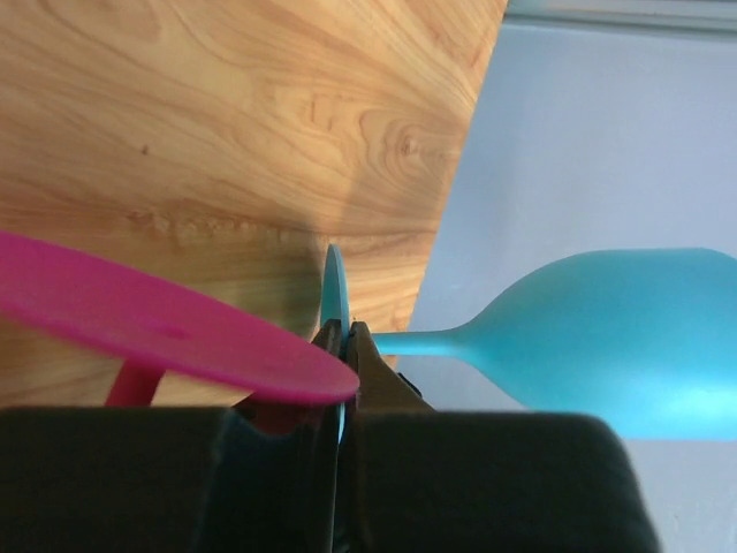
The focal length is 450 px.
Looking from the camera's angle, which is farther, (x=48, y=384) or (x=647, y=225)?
(x=647, y=225)

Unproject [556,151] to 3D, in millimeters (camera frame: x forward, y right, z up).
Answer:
(327, 141, 90)

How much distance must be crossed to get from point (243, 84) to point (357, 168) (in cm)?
7.4

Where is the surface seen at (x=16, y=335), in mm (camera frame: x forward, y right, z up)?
(97, -76, -14)

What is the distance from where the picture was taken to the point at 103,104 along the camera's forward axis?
9.6 cm

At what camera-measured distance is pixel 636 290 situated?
154 mm

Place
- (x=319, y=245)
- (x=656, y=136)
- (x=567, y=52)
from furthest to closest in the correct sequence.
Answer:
(x=567, y=52) > (x=656, y=136) > (x=319, y=245)

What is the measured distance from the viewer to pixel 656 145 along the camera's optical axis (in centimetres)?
29.9

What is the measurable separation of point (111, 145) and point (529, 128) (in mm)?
307

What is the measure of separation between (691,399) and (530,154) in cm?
23.5

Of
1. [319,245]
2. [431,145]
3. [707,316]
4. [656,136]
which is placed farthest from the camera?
[656,136]

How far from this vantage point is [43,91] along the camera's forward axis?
8.6cm

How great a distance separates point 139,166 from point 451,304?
0.29 m

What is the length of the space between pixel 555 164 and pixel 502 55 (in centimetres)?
9.4

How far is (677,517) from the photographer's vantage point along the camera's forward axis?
304 millimetres

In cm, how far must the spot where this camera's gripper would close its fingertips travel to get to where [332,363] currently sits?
4.6

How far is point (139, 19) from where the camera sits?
0.10m

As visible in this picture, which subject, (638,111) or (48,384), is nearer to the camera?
(48,384)

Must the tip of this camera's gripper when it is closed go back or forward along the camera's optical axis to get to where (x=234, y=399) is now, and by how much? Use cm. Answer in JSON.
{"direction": "forward", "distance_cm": 2.7}

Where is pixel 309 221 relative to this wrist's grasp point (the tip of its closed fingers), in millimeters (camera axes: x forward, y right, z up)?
(27, -15, 40)

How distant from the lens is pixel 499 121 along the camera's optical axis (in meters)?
0.34

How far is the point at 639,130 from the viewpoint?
30.3 cm

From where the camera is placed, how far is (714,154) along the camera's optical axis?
0.933 ft

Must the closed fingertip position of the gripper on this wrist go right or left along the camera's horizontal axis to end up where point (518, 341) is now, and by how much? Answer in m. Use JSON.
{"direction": "right", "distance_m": 0.062}

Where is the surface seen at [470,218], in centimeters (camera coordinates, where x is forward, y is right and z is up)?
(35.9, 8.4, 4.4)

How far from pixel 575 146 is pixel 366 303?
199 millimetres

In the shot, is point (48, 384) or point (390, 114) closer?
point (48, 384)
